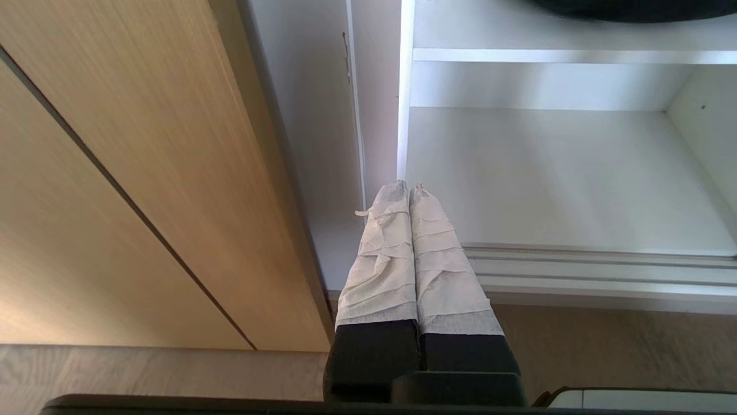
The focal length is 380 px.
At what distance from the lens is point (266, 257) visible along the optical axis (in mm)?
444

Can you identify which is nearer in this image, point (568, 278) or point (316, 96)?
point (316, 96)

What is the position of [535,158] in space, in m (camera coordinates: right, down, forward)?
(0.414, -0.138, 0.915)

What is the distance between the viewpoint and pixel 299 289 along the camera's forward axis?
0.508 m

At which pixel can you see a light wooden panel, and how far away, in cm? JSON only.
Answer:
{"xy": [126, 172], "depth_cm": 33.9}

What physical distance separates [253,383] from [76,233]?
41.6 cm

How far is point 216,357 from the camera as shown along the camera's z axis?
726 mm

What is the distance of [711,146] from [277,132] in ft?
3.366

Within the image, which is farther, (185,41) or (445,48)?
(445,48)

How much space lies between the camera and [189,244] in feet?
1.409

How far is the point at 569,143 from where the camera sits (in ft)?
3.070

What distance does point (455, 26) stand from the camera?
484 mm

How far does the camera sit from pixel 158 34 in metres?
0.235

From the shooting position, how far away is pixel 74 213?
393 millimetres

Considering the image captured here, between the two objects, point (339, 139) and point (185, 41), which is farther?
point (339, 139)

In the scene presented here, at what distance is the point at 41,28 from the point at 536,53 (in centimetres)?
46.5

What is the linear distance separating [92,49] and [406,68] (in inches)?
9.94

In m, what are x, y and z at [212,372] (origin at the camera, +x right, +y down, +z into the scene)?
(-0.290, 0.296, 0.711)
